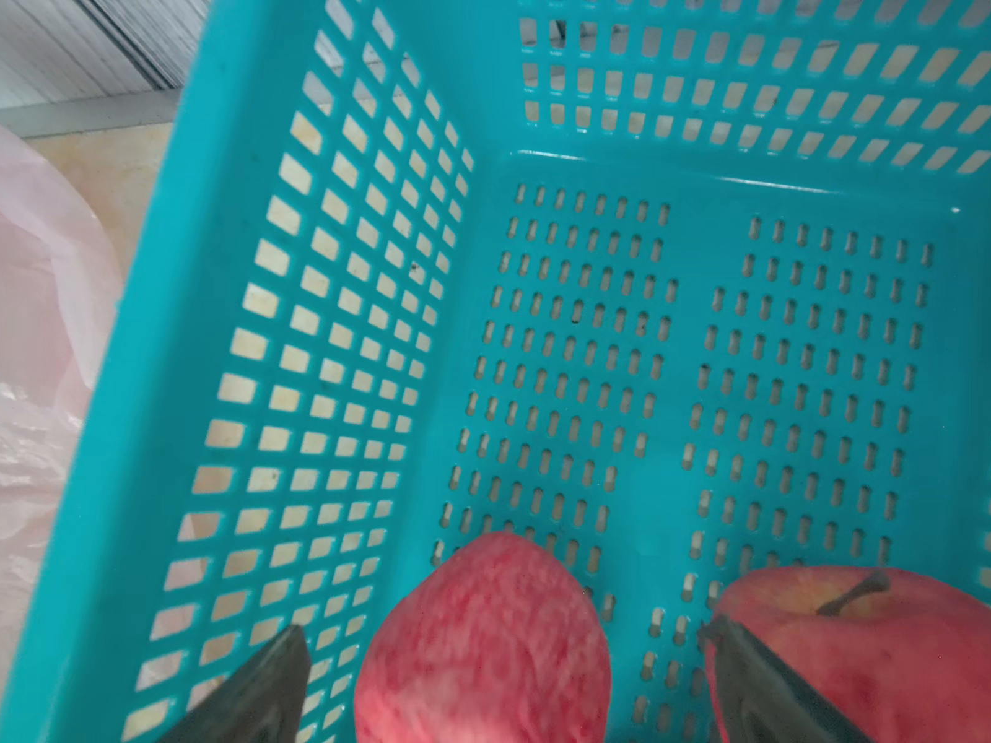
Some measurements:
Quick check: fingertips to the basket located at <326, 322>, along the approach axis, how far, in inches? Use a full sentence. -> Projected onto the approach axis, the distance from the fingertips to the basket located at <326, 322> comes to 2.2 inches.
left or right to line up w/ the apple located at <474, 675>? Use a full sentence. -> Relative to my fingers, the apple located at <474, 675> is on my left.
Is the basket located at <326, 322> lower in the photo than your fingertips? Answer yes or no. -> No.
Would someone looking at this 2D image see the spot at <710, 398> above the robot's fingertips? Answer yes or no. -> Yes.
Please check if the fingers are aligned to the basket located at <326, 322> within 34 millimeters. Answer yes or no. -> no
